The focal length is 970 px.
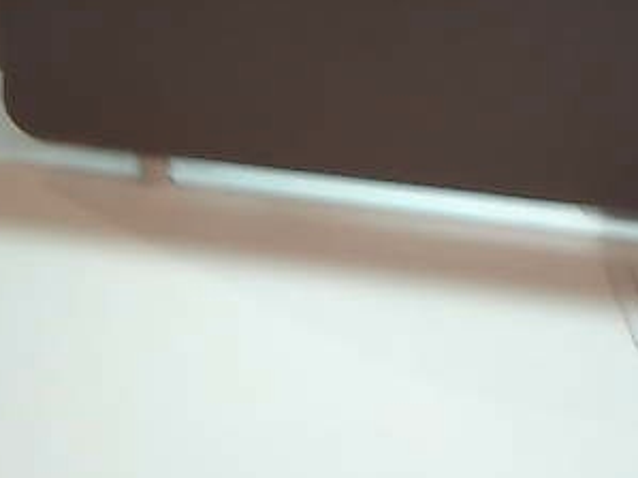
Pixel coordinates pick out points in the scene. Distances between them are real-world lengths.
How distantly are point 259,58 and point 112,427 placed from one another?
0.919ft

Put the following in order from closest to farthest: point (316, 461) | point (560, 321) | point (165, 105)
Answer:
point (316, 461) < point (560, 321) < point (165, 105)

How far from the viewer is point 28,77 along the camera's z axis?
0.631m

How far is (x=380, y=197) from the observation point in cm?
65.9

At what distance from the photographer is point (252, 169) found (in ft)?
2.130

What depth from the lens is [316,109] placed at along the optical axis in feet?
2.029

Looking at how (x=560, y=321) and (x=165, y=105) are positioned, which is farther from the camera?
(x=165, y=105)

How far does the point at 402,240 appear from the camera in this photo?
2.016ft

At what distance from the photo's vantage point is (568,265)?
0.602 meters

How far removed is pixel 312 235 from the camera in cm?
60.9

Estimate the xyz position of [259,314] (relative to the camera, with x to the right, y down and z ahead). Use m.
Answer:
(-0.032, 0.040, 0.510)

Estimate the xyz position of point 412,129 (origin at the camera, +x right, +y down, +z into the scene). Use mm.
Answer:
(60, -70, 618)

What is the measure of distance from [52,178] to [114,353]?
0.753 feet

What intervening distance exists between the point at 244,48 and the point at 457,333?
8.92 inches

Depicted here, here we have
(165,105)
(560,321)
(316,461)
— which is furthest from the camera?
(165,105)

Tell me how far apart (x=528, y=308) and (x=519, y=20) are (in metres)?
0.171

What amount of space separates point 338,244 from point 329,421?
19.3cm

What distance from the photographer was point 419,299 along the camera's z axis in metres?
0.542

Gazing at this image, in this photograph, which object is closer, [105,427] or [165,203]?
[105,427]

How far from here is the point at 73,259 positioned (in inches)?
21.72

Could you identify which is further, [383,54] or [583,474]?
[383,54]

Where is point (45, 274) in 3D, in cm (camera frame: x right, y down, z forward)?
(-15.0, 1.9, 53.2)

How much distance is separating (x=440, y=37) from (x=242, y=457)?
11.89 inches
